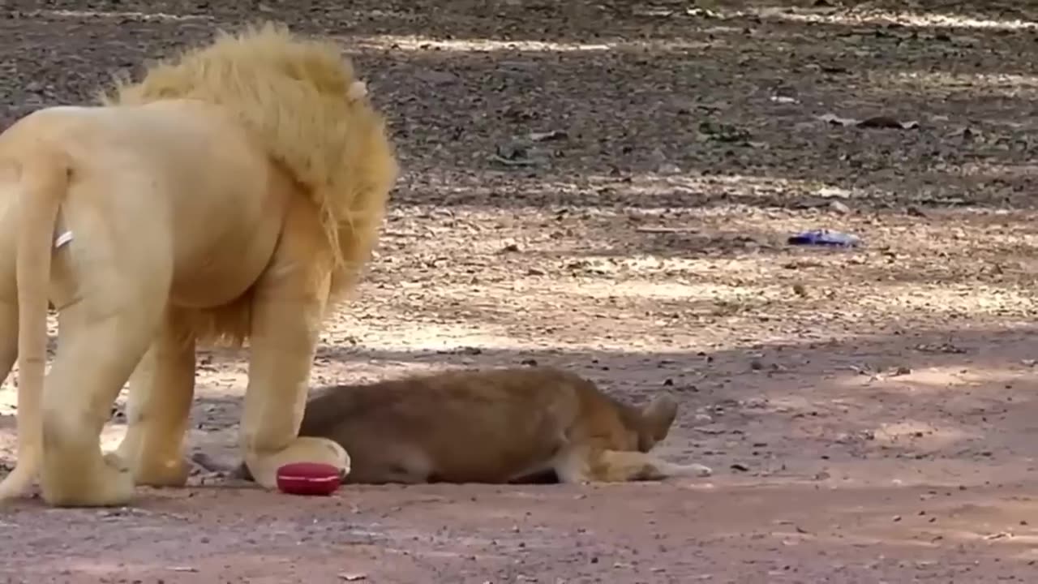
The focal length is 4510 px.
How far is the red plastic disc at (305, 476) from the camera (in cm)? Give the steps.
Edge pixels: (276, 476), (342, 478)
Actual span: about 18.8 cm
Span in pixels = sqrt((342 - 276)^2 + (478 - 476)^2) = 66 px
Depth = focal length * actual span / span in pixels = 4510 * 18.8 / 66 = 1284.7 cm
